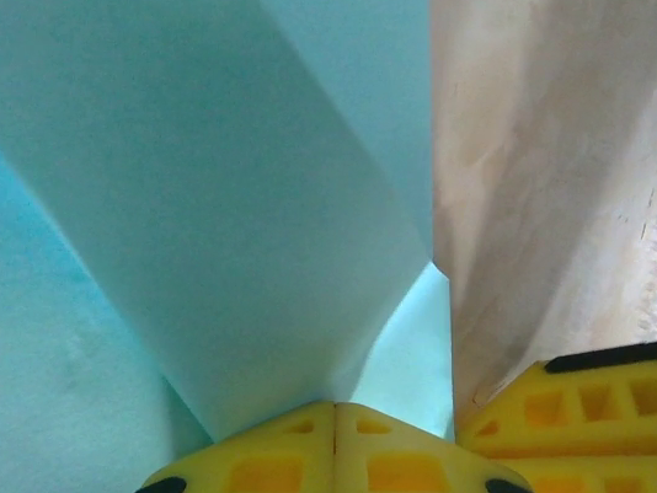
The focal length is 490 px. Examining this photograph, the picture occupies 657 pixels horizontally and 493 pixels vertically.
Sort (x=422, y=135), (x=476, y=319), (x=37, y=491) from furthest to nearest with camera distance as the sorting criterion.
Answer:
(x=476, y=319), (x=422, y=135), (x=37, y=491)

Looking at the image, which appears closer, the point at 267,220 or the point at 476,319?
the point at 267,220

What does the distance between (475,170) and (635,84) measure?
0.087 metres

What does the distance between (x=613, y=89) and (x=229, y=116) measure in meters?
0.128

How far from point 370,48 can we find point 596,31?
0.274 ft

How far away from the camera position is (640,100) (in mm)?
158

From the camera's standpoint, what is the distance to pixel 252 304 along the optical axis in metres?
0.076

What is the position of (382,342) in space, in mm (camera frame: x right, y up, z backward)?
(11, -20, -99)

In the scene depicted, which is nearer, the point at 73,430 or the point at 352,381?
the point at 73,430

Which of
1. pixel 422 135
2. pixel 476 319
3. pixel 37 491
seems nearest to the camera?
pixel 37 491

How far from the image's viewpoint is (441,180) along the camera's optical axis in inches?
3.87

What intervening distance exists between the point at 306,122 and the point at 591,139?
4.16 inches

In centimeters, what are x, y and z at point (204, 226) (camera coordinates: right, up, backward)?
(-1.7, 0.3, -6.7)

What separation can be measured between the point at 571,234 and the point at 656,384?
0.052 meters

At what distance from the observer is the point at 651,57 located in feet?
0.510

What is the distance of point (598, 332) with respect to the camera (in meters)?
0.192

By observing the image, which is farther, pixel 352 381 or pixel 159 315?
pixel 352 381

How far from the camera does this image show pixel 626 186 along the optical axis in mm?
171

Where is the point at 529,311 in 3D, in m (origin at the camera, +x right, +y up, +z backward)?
(0.060, -0.019, -0.143)

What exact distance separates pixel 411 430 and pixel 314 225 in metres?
0.037

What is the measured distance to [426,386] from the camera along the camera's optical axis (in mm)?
115

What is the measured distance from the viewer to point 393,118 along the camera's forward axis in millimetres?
85

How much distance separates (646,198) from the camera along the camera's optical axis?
0.621 feet
